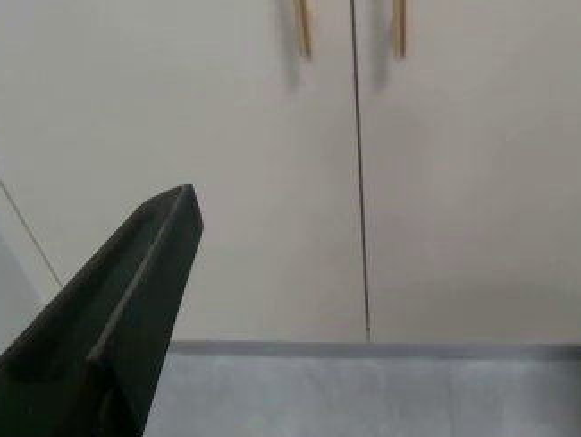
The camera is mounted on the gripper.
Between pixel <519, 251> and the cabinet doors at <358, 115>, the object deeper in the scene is pixel <519, 251>.
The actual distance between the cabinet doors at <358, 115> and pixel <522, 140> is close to 16.5 cm.
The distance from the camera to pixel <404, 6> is 46.0 cm.
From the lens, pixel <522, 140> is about 55.5 cm away.
